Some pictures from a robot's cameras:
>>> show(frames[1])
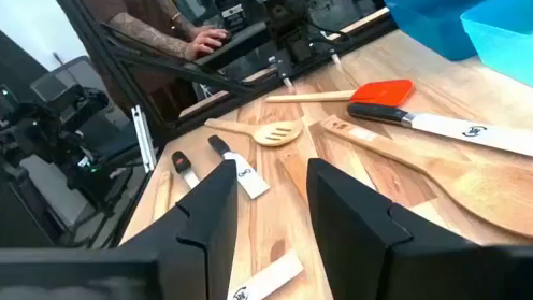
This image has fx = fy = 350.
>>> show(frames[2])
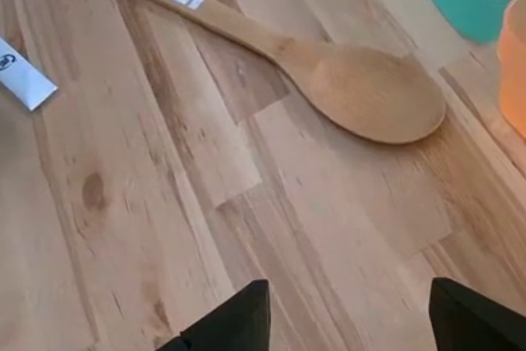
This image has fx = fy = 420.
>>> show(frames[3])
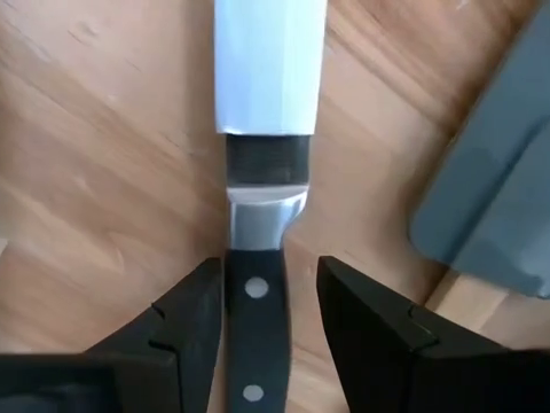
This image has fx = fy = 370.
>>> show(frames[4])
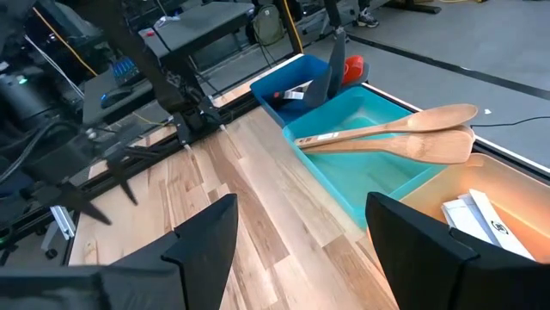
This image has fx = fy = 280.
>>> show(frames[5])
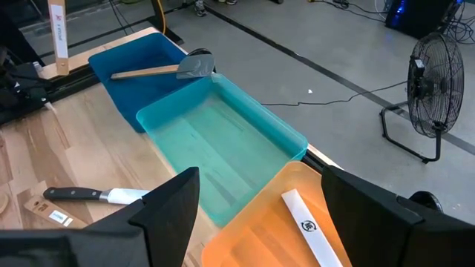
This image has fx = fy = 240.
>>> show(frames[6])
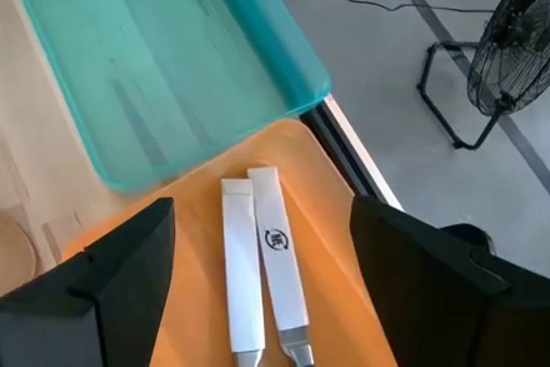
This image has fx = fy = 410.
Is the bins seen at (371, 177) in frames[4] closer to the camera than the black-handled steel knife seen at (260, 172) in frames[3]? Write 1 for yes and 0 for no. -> 0
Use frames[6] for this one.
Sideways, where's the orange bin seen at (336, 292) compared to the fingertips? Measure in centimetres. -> right: 7.3
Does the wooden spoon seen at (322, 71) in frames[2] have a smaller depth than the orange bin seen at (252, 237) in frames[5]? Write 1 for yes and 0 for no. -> 1
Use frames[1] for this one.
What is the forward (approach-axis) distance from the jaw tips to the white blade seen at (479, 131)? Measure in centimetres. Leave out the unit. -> 21.7
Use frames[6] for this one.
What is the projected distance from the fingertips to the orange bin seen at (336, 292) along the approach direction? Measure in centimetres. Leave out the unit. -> 16.7
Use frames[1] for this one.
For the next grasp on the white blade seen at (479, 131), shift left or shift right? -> right
